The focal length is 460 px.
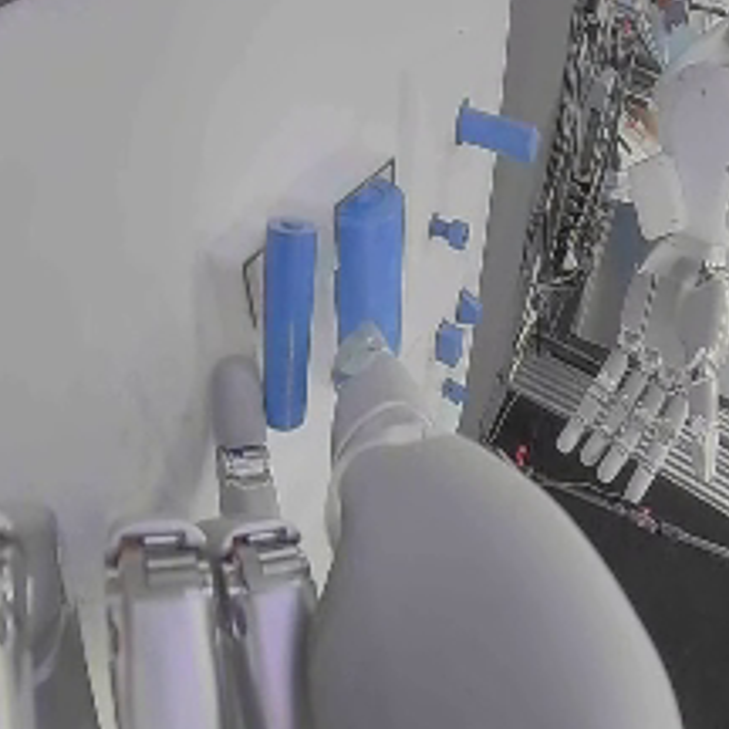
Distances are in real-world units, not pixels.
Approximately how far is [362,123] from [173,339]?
0.326 feet

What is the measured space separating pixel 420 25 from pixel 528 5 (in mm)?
207

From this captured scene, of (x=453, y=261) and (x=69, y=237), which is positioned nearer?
(x=69, y=237)

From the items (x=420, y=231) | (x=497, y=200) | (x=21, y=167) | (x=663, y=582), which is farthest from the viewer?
(x=663, y=582)

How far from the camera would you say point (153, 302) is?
112 millimetres

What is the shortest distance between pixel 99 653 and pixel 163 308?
87 mm

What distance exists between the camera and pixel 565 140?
0.615 meters

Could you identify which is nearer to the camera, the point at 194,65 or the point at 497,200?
the point at 194,65

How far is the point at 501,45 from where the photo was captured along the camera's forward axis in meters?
0.284

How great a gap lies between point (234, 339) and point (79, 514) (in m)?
0.064

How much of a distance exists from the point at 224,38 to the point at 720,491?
1230 mm

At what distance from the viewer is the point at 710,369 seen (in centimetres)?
27.5

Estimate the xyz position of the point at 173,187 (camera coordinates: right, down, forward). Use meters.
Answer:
(-0.048, -0.037, 0.109)

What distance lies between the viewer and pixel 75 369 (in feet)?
0.316

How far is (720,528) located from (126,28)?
1242 millimetres

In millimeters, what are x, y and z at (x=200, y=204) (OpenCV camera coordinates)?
(-44, -36, 118)

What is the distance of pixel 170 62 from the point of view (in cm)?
9.7

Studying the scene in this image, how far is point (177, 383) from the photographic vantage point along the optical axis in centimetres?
12.7

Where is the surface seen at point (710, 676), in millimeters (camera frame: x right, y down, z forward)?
(848, 563, 794)

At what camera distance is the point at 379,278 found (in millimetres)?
157

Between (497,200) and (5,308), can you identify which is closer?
(5,308)

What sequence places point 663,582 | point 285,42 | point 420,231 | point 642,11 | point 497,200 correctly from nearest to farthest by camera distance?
1. point 285,42
2. point 420,231
3. point 497,200
4. point 642,11
5. point 663,582

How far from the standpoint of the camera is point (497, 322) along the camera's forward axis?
23.03 inches
